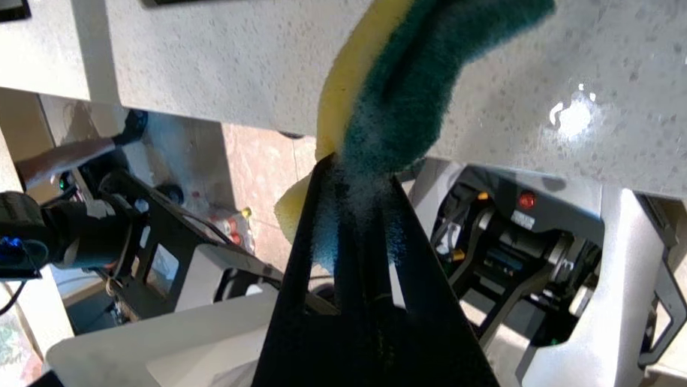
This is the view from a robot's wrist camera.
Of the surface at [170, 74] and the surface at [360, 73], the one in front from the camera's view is the surface at [360, 73].
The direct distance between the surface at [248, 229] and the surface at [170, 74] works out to 157.7cm.
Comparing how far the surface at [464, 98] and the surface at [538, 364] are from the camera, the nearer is the surface at [464, 98].
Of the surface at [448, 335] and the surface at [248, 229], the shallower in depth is the surface at [448, 335].
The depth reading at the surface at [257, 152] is 179.8cm.
